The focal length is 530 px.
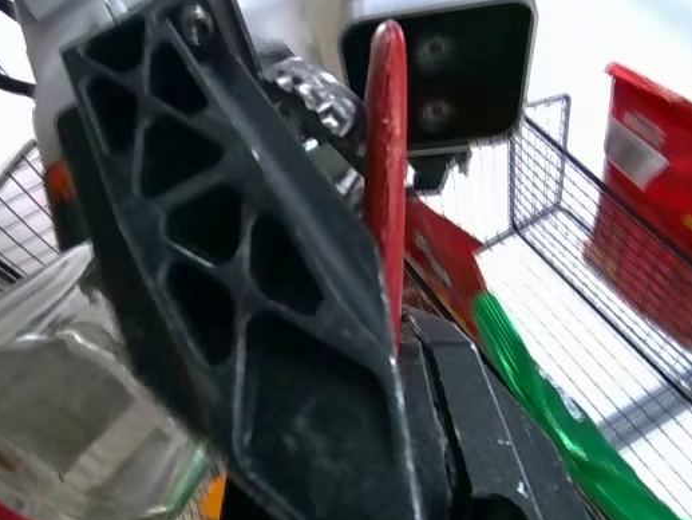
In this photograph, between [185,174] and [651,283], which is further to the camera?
[651,283]

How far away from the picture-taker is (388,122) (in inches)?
2.91

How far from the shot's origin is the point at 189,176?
0.218 feet

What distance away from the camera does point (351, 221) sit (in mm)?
64

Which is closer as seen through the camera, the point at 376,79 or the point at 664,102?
the point at 376,79

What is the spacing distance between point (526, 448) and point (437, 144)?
93 mm

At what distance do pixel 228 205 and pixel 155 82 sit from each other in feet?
0.07

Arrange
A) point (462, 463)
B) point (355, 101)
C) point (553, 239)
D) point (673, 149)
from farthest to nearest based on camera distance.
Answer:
point (553, 239)
point (673, 149)
point (355, 101)
point (462, 463)

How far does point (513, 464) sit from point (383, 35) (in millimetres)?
61

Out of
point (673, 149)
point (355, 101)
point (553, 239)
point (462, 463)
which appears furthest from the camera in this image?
point (553, 239)

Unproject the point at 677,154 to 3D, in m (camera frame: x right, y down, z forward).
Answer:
(0.187, -0.059, 0.313)

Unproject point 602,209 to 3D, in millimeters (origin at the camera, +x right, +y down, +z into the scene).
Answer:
(176, -34, 376)

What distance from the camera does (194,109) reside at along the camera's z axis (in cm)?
6.7

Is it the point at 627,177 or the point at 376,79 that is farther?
the point at 627,177

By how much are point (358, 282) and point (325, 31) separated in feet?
0.28

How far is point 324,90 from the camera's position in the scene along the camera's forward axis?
10.2 cm

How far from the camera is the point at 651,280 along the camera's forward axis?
371 mm

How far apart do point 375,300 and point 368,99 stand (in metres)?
0.03

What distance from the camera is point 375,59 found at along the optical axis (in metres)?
0.08

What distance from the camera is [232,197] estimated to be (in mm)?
63

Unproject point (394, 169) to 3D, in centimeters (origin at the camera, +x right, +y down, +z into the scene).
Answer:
(0.6, -1.2, 7.2)

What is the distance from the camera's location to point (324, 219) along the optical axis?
0.06 metres
